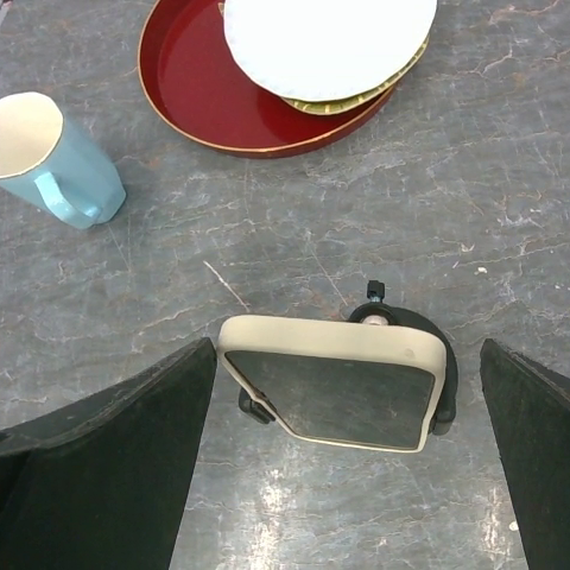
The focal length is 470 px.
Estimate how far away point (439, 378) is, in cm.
14.6
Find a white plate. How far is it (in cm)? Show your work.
Position in the image: (309, 50)
Endpoints: (230, 51), (416, 51)
Size in pixels = 416 - 230 = 186 px
Actual size: about 17.9 cm
Distance from the camera = focal length * actual size / size in pixels = 470 * 17.9 / 186 = 45.2 cm
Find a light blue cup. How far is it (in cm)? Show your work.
Position in the image: (31, 149)
Endpoints: (27, 200), (71, 121)
Size in pixels = sqrt((71 - 27)^2 + (200 - 121)^2) = 90 px
Actual size: about 7.5 cm
Distance from the camera = focal length * actual size / size in pixels = 470 * 7.5 / 90 = 39.2 cm
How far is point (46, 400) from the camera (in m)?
0.411
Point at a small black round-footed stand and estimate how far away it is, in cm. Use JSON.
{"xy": [372, 314], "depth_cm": 22.7}
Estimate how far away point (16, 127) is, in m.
0.392
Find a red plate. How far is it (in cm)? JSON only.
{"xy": [195, 86], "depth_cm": 50.7}
